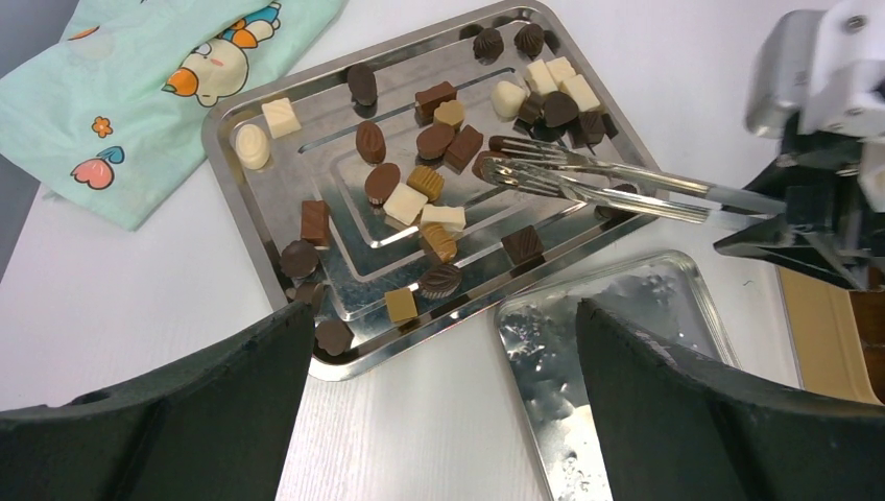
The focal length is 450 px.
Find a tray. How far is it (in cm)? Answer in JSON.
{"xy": [376, 261], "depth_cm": 36.3}
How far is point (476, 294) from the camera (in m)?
0.364
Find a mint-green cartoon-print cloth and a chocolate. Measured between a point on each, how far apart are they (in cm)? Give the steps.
Mint-green cartoon-print cloth: pixel (109, 99), depth ≈ 35.0 cm
Chocolate: pixel (369, 136), depth ≈ 38.0 cm
Gap across the image ≈ 20.1 cm
Depth gap = 38.0 - 35.0 = 3.0 cm
Distance = √(gap across the image² + depth gap²) = √(20.1² + 3.0²) = 20.3 cm
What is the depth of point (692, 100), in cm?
44.1
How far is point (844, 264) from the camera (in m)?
0.216
